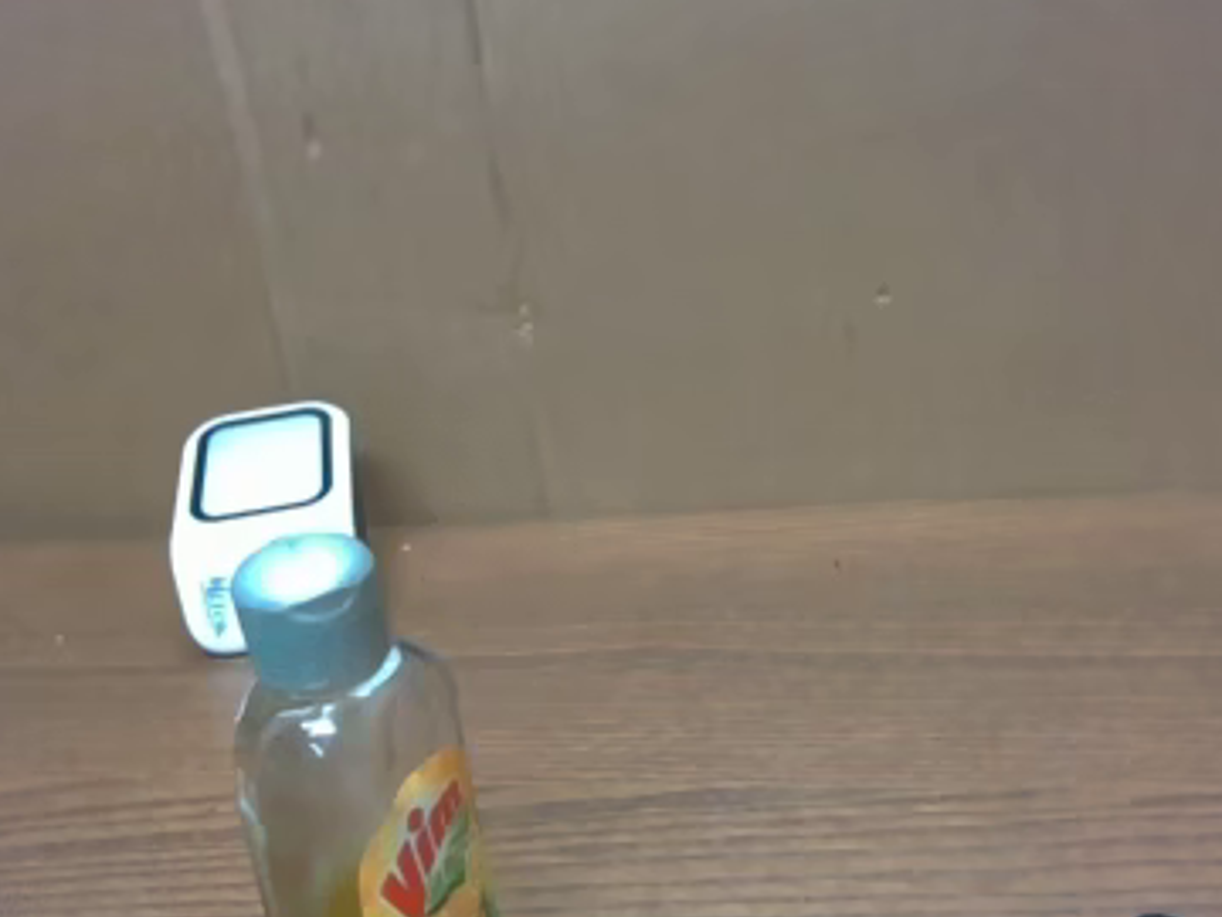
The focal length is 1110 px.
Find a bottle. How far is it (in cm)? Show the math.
Position in the image: (358, 789)
Endpoints: (258, 875), (477, 824)
Size in the image = sqrt((477 - 258)^2 + (875 - 824)^2) = 225 px
Actual size: about 5.1 cm
Depth = focal length * actual size / size in the image = 1110 * 5.1 / 225 = 25.2 cm
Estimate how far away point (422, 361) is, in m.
0.636
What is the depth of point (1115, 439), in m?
0.572
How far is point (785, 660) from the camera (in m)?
0.481
